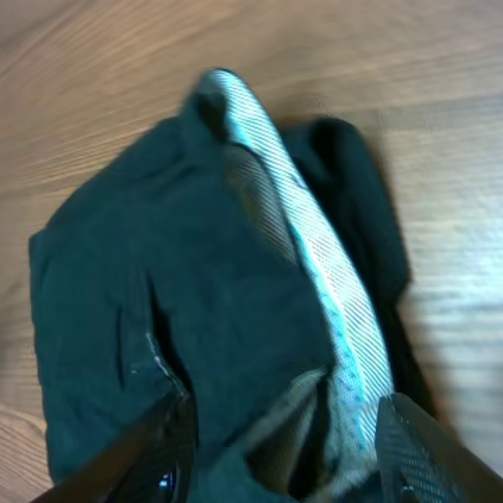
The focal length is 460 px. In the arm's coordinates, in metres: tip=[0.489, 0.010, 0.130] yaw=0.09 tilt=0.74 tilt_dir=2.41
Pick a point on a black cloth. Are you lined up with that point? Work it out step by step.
Black cloth: pixel (173, 306)
Spot straight below the gripper: (440, 347)
Gap right in the picture ≈ -0.128 m
Gap up in the picture ≈ 0.017 m
Picture right, in the arm's axes = (cos(yaw), sin(yaw)) = (cos(0.09), sin(0.09)) = (0.996, 0.090)
Picture up, in the arm's axes = (-sin(yaw), cos(yaw)) = (-0.090, 0.996)
Move = gap right * picture right + gap up * picture up = -0.128 * (0.996, 0.090) + 0.017 * (-0.090, 0.996) = (-0.129, 0.005) m
New position = tip + move = (0.489, 0.010) + (-0.129, 0.005) = (0.360, 0.015) m
Length of the move = sqrt((-0.129)^2 + 0.005^2) = 0.129 m
Lined up (within 0.02 m)? 0.129 >= 0.02, so no
